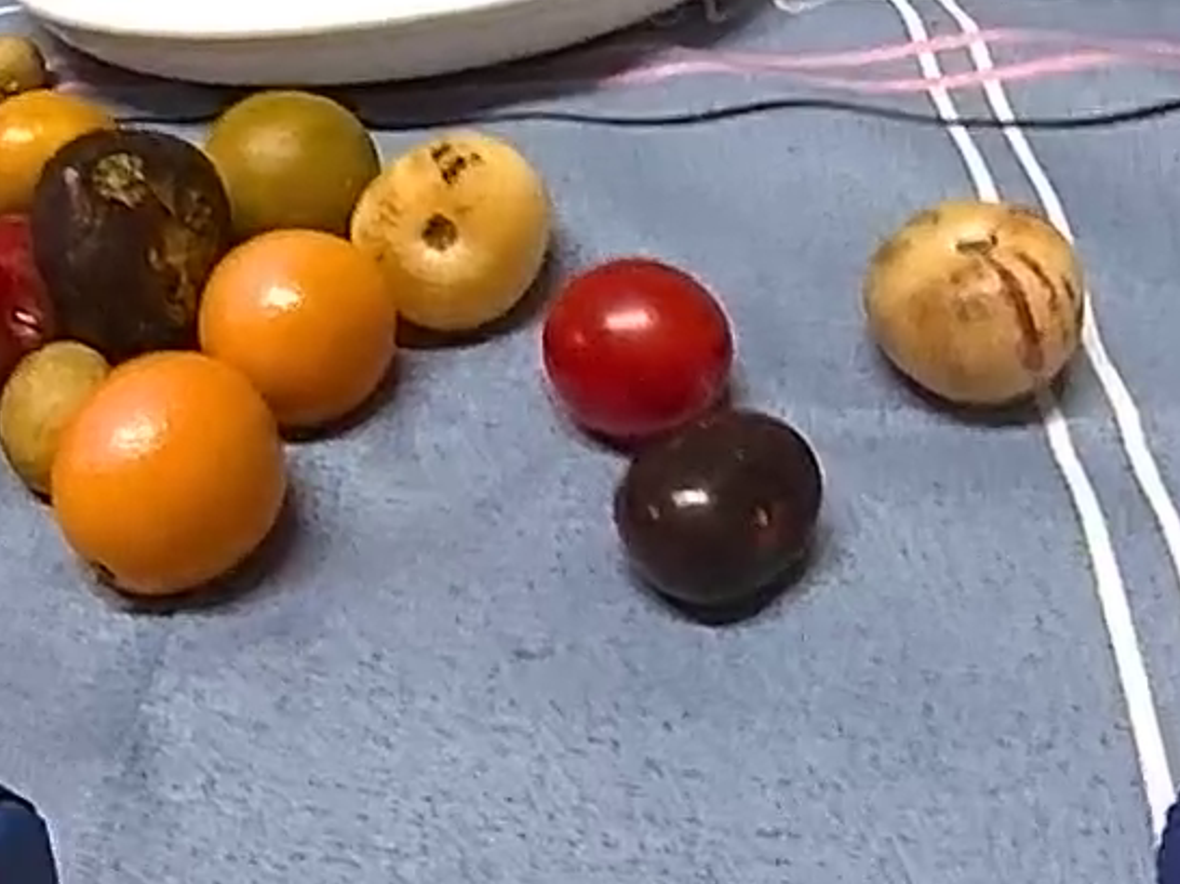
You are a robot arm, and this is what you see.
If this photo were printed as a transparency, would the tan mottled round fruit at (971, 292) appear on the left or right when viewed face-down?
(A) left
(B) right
A

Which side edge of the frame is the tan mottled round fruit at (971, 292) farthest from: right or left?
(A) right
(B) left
B

